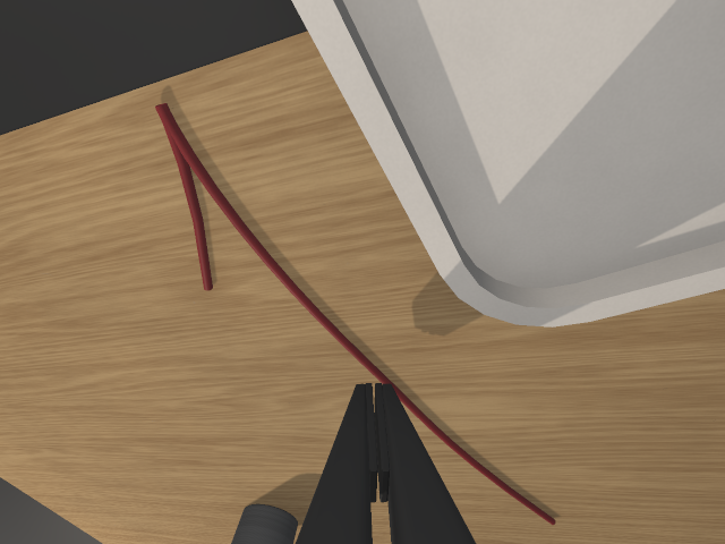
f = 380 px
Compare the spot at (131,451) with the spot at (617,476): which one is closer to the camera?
The spot at (617,476), by the look of it.
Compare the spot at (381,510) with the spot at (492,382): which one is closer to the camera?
The spot at (492,382), by the look of it.
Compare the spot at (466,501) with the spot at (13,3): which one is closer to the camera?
The spot at (13,3), by the look of it.
